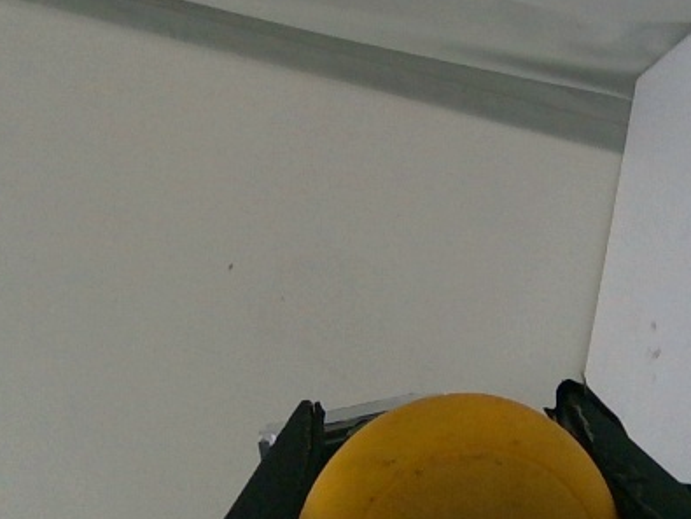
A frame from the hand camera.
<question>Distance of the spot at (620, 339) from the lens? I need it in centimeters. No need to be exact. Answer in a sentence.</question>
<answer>The camera is 71 centimeters from the spot at (620, 339).</answer>
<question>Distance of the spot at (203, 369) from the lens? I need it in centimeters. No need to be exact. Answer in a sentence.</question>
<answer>The camera is 77 centimeters from the spot at (203, 369).</answer>
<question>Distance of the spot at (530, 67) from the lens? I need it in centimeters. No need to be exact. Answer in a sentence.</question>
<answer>The camera is 80 centimeters from the spot at (530, 67).</answer>
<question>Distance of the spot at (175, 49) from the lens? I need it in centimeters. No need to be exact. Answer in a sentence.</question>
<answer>The camera is 80 centimeters from the spot at (175, 49).</answer>
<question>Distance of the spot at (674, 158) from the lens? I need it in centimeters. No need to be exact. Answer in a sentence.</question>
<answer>The camera is 67 centimeters from the spot at (674, 158).</answer>
